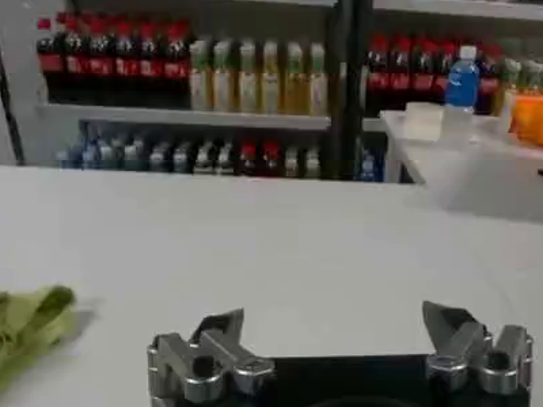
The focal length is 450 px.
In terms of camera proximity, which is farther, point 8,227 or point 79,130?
point 79,130

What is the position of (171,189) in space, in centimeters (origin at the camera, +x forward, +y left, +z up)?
(68.9, 14.5, 2.0)

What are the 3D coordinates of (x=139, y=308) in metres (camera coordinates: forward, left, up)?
(0.423, 0.119, -0.097)

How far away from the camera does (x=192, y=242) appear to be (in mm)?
539

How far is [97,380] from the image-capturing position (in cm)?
34.3

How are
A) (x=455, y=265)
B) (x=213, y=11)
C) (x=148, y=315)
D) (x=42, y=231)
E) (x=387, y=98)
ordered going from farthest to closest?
(x=213, y=11) → (x=387, y=98) → (x=42, y=231) → (x=455, y=265) → (x=148, y=315)

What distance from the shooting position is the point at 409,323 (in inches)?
15.68

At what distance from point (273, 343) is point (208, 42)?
124.2 cm

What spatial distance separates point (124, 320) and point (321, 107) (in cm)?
111.4

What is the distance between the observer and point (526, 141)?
1001 mm

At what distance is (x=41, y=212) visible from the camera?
24.07 inches

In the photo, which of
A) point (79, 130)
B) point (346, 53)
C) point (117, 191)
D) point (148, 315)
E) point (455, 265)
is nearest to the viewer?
point (148, 315)

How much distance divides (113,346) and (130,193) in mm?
330

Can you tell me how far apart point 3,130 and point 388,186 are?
6.540ft

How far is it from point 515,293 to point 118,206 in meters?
0.504

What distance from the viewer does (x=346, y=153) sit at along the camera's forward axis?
134.8 centimetres

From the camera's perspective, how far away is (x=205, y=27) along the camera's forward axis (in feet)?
5.371

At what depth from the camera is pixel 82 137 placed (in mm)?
1771

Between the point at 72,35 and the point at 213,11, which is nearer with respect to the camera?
the point at 72,35

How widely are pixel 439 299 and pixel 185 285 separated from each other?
25.5 cm

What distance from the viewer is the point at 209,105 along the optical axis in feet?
4.698

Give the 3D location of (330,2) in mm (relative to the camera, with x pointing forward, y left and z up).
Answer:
(1314, -174, 583)
